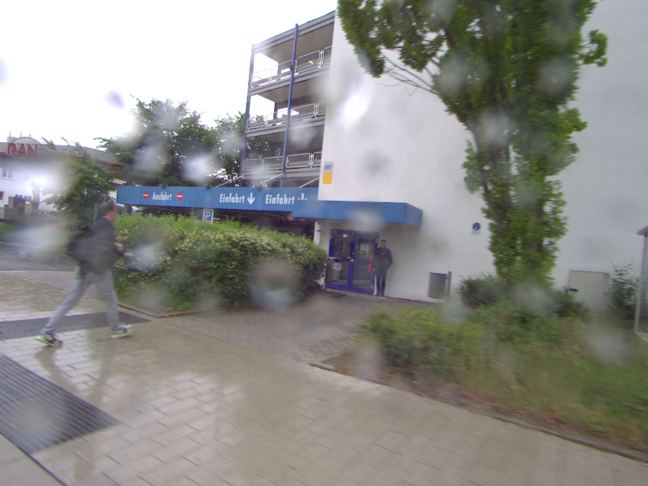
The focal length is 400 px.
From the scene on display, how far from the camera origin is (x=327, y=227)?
15.0m

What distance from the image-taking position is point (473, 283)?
11.3 m

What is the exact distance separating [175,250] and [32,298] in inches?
93.6

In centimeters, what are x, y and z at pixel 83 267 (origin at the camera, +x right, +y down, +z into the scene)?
(-266, 26, 448)

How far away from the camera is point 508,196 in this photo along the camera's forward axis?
20.8 feet

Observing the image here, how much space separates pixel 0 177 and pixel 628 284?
216 ft

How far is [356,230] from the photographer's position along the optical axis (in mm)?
14362

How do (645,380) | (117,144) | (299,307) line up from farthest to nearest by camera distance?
(117,144) → (299,307) → (645,380)

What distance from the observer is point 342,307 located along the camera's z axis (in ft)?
31.2

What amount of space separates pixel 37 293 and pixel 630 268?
13.4 m

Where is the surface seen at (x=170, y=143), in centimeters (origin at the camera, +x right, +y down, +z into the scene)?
(-1015, -630, 2699)

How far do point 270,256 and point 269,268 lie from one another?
25 centimetres

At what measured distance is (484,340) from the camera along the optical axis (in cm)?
482

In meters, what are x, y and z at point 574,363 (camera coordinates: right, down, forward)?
(3.03, 1.40, 4.71)

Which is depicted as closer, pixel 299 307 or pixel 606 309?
pixel 299 307

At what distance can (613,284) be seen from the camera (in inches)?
403

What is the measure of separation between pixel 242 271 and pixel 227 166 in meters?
28.8

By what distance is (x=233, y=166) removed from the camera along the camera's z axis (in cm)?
3045

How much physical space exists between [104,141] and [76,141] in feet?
5.06

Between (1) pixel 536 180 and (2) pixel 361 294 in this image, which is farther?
(2) pixel 361 294

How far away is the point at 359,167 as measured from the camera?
47.4 feet

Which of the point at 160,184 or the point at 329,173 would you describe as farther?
the point at 160,184

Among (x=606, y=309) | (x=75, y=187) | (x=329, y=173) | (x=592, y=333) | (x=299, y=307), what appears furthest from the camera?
(x=75, y=187)
